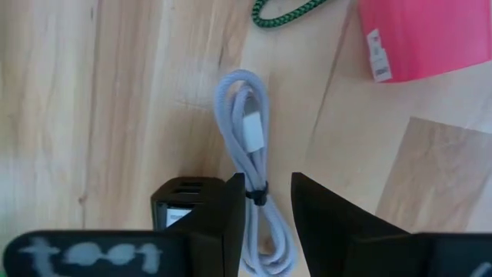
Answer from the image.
> Does a band rising from the image's bottom edge touch the small black block at (x=178, y=209) before it touches the red-pink block at (x=430, y=35)?
yes
> Suppose someone exchanges the positions of the red-pink block at (x=430, y=35) and the small black block at (x=178, y=209); where would the small black block at (x=178, y=209) sit relative to the red-pink block at (x=430, y=35) in the photo, left or right?
right
> Which vertical rule-of-thirds line is the red-pink block at (x=430, y=35) nearer to: right or left?
right
